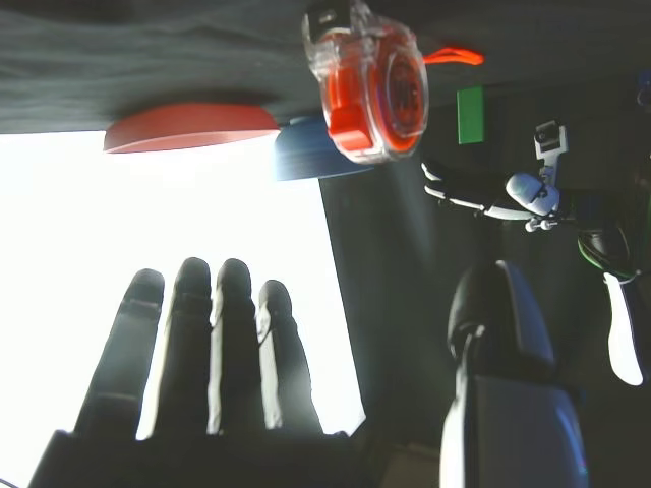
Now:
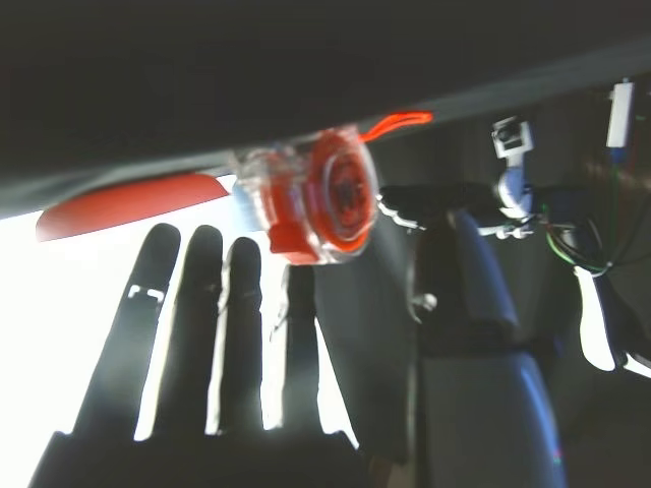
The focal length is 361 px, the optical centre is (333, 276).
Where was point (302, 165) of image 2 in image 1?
[371, 47]
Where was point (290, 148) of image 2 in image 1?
[361, 32]
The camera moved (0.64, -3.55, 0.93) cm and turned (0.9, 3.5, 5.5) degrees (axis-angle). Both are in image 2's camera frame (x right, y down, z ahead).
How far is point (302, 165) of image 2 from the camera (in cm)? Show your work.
Same point in image 1: (371, 47)
Lens distortion: too large to triangulate
Depth: about 9.1 cm
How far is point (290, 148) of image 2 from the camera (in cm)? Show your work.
Same point in image 1: (361, 32)
Lens distortion: too large to triangulate
Depth: about 8.9 cm
